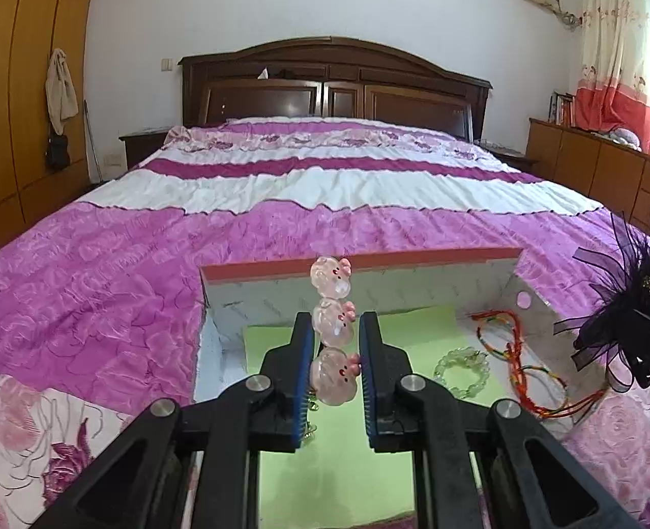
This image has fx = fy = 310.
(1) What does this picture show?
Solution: Your gripper is holding a strand of pink beads shaped like little animals over an open box on a bed in a bedroom.
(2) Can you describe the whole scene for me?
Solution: You are in a bedroom, facing a large bed with a dark wooden headboard and a purple, pink and white cover. An open box lined with a green sheet sits on the bed with a green bracelet and some red cord in it, and your gripper holds a strand of pink beads above it. Wooden cabinets stand on both sides of the room, and a red and cream curtain hangs at the right.
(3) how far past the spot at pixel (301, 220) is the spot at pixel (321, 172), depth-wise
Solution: around 25.7 cm
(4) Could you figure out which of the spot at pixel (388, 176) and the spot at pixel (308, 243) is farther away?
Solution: the spot at pixel (388, 176)
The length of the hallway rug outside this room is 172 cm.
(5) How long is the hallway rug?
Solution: 172 cm
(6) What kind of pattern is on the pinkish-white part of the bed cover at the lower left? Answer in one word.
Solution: Floral
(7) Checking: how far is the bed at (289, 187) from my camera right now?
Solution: around 60.1 cm
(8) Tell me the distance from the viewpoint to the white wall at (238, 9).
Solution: around 140.3 cm
